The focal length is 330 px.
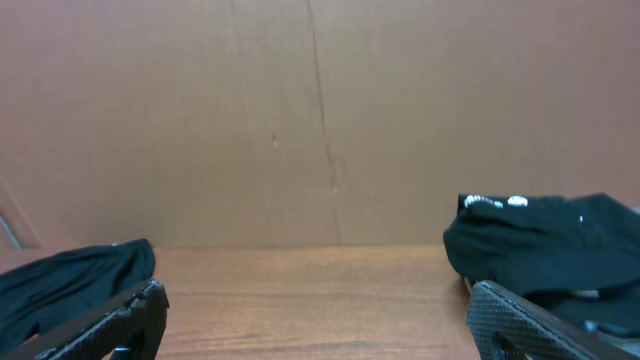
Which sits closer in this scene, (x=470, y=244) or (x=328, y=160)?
(x=470, y=244)

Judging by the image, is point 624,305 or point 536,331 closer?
point 536,331

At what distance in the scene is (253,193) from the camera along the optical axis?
2.225ft

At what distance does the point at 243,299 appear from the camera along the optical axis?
55.3 centimetres

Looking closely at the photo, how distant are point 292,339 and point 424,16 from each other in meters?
0.524

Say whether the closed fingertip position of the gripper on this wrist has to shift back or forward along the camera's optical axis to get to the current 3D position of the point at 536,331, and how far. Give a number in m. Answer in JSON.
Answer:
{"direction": "back", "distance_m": 0.027}

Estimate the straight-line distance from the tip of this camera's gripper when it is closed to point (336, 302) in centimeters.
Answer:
45.3

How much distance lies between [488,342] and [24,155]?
3.263 ft

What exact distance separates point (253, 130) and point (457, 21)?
1.291ft

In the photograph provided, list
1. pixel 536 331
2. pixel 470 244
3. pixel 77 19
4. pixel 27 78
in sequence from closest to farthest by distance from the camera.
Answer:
pixel 536 331
pixel 470 244
pixel 77 19
pixel 27 78

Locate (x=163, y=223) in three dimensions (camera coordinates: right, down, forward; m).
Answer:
(-0.358, 0.105, 0.753)

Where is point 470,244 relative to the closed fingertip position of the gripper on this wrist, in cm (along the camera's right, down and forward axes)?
(19.6, 5.0, 31.8)

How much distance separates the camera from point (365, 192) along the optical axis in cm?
63.3

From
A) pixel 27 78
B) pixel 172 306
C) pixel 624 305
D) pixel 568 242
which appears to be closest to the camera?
pixel 624 305

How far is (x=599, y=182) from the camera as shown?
553 mm

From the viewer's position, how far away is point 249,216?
0.702 m

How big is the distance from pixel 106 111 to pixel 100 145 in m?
0.084

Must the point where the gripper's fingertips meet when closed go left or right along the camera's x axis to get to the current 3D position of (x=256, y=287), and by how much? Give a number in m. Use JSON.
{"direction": "left", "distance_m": 0.108}

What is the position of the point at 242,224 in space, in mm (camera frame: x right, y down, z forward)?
(-164, 101, 713)

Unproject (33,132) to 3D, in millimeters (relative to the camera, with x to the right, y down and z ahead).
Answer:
(-637, -103, 722)

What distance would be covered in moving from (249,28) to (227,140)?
21.2cm

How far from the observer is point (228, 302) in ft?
1.802

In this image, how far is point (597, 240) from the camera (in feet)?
1.178

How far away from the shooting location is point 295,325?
0.476 meters

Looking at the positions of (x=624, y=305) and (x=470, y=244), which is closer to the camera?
(x=624, y=305)

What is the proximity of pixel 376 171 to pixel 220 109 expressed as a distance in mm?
320

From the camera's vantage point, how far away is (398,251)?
636 millimetres
